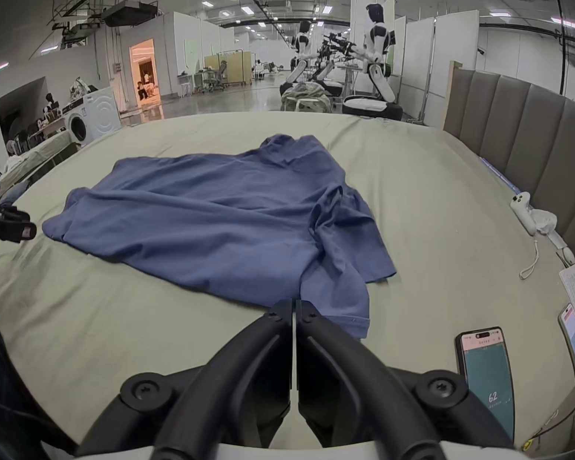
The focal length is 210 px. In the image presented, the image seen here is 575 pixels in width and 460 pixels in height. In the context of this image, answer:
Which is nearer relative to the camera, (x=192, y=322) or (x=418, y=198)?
(x=192, y=322)

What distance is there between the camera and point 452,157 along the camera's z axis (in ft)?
1.692

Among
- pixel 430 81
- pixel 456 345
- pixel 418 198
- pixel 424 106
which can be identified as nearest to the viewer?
pixel 456 345

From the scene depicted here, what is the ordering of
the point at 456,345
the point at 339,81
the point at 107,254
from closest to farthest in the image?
1. the point at 456,345
2. the point at 107,254
3. the point at 339,81

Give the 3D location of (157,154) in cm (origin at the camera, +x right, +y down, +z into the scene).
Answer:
(-38.2, -21.4, 51.8)

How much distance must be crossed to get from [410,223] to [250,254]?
9.56 inches

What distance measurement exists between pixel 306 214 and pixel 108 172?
23.14 inches

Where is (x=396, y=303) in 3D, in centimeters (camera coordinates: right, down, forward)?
(11.7, 8.1, 20.2)

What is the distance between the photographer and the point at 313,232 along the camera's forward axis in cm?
26.2

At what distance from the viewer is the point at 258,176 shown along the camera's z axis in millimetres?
374

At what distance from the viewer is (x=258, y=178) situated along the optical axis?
368 millimetres

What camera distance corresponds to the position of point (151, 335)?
0.573ft

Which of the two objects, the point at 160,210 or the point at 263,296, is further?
the point at 160,210

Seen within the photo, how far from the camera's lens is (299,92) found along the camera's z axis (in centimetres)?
124.2

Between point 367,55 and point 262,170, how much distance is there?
2202 mm

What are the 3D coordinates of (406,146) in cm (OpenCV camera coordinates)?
(37.3, -25.4, 55.5)

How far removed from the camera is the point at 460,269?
224 mm

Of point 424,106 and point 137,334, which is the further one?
point 424,106

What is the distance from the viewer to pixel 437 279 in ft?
0.718

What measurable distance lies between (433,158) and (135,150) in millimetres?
951

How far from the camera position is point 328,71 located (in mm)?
3814

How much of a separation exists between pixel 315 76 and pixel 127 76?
6384 millimetres

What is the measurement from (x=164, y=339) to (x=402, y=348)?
233mm
